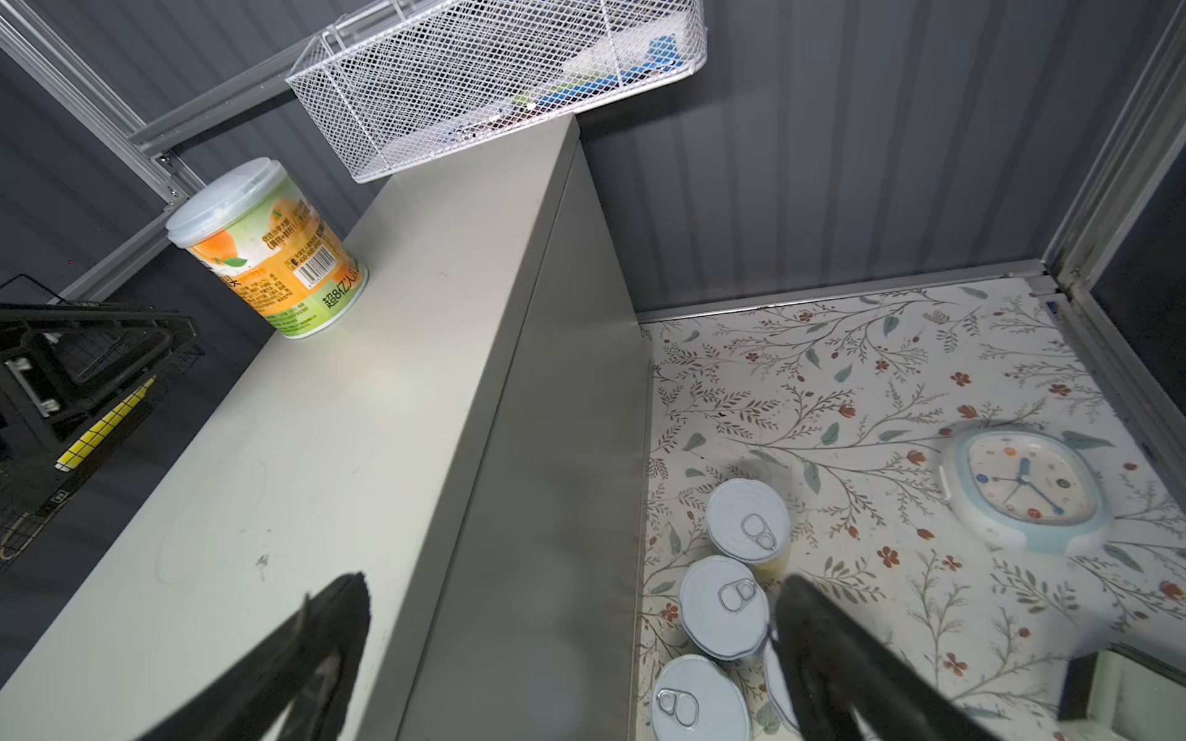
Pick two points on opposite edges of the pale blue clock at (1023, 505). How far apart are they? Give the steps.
Actual size ≈ 10.3 cm
Endpoints: (1018, 549), (1032, 431)
Size in pixels = sqrt((1032 - 1018)^2 + (549 - 431)^2) = 119 px
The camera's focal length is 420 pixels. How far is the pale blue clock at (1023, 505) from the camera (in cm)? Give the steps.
Depth = focal length * actual size / size in pixels = 420 * 10.3 / 119 = 36.4 cm
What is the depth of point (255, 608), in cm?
16.5
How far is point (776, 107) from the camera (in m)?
0.459
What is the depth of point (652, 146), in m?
0.516
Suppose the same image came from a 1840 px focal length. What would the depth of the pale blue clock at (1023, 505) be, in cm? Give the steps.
Depth = focal length * actual size / size in pixels = 1840 * 10.3 / 119 = 159.3 cm
